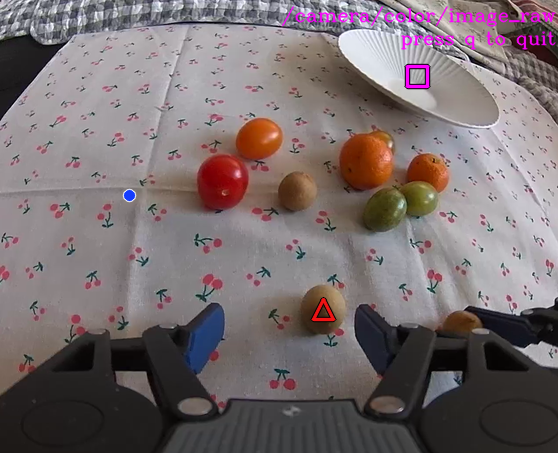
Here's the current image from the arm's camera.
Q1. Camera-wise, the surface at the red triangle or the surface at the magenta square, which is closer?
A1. The surface at the red triangle

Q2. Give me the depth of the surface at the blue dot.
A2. 21.6 cm

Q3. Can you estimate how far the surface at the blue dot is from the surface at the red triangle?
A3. 15.4 cm

